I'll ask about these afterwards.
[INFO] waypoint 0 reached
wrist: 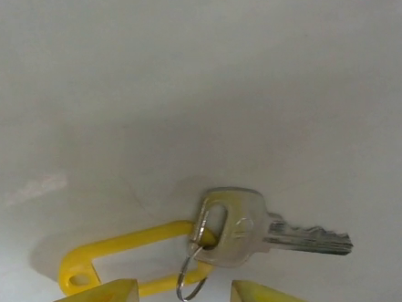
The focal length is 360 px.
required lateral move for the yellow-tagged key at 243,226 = Right.
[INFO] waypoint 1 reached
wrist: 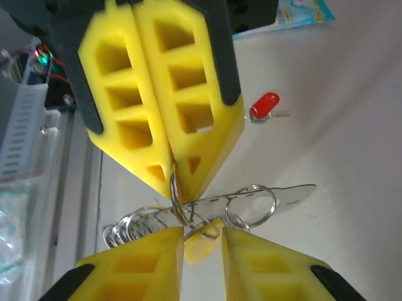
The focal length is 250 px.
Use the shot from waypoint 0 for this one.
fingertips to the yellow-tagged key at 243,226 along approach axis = 0.017 meters.
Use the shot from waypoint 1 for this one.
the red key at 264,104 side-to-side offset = Right: 0.081 meters.
